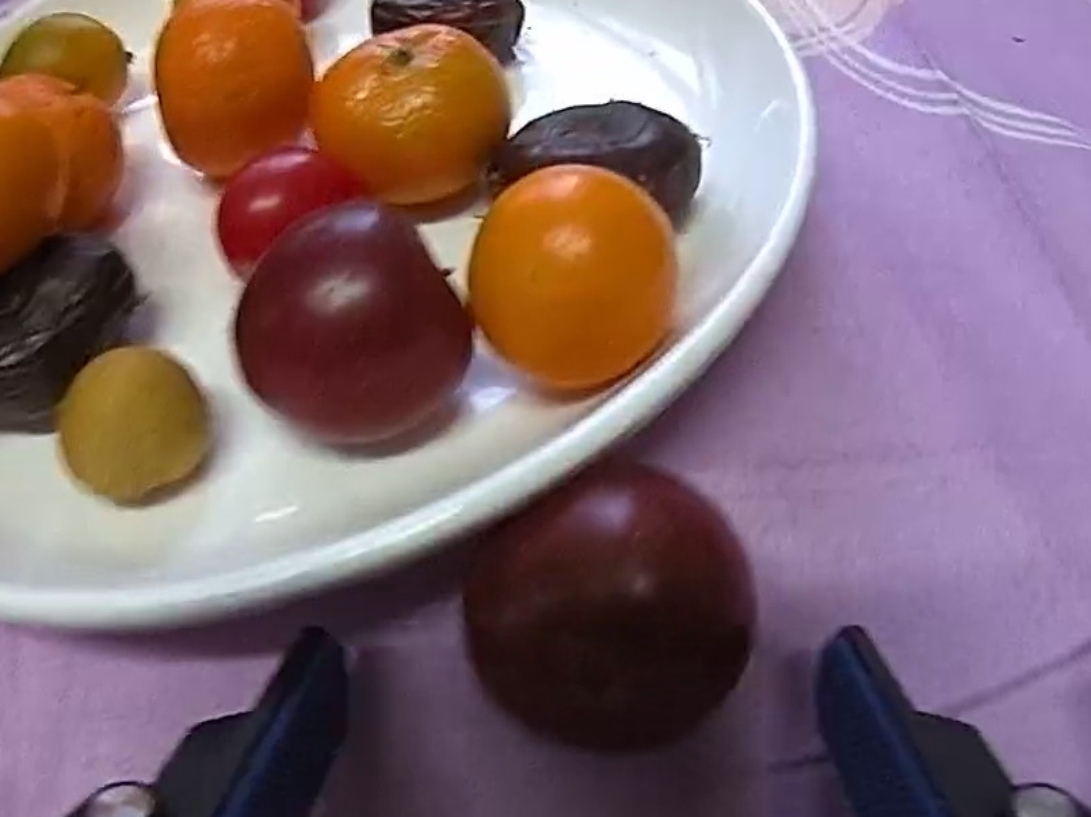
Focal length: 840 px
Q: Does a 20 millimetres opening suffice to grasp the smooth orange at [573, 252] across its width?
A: No
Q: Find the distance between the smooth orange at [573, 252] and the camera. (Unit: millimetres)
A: About 123 millimetres
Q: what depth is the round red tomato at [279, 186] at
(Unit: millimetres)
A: About 147 millimetres
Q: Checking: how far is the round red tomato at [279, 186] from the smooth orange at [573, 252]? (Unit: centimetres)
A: About 6.5 centimetres
